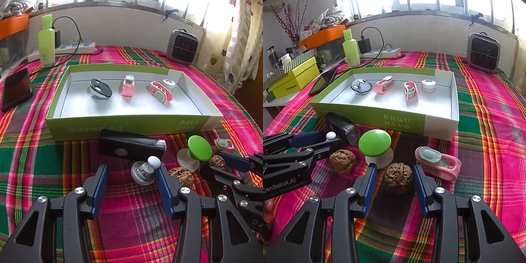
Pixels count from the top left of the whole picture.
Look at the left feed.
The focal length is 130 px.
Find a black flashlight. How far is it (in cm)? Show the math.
Position in the image: (130, 146)
Opposite edges: (99, 140), (164, 153)
Apparent span = √((164 - 99)² + (153 - 140)²) = 66 px
True span ≈ 6.5 cm
Distance = focal length × true span / apparent span = 130 × 6.5 / 66 = 12.8 cm
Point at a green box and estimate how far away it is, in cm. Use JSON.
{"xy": [131, 127], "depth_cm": 14.1}
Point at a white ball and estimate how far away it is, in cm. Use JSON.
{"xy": [153, 162], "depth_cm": 10.8}
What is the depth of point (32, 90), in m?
0.18
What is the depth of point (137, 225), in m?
0.10
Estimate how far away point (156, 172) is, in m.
0.11
